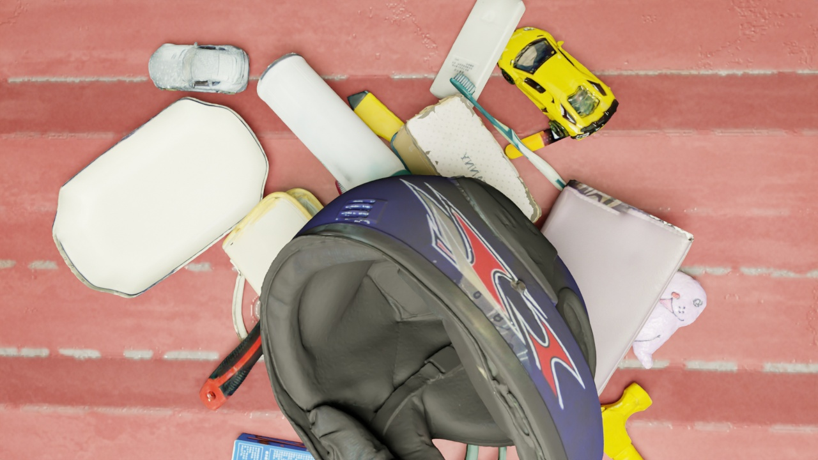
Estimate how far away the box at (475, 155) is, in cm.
64.1
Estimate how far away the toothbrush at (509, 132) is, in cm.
65.1
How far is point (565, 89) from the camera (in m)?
0.632
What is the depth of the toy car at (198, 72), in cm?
68.5
